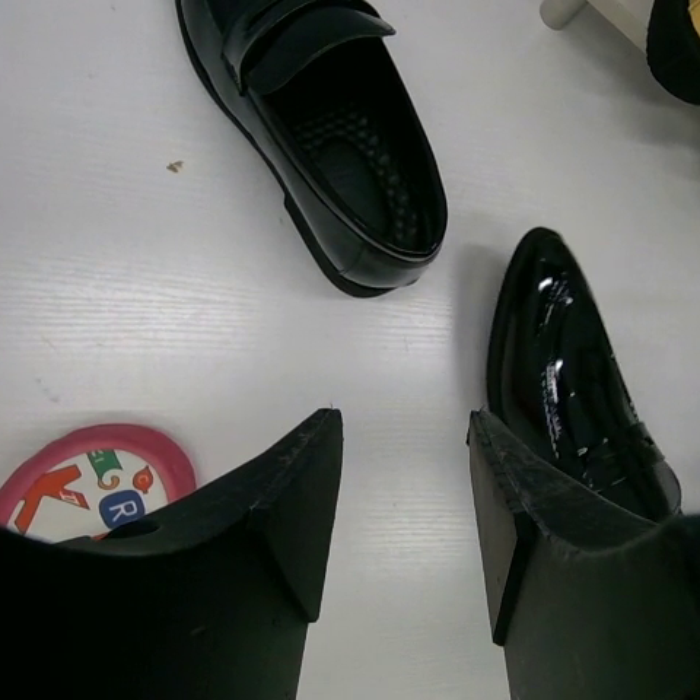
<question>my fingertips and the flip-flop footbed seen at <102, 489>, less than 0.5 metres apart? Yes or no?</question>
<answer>yes</answer>
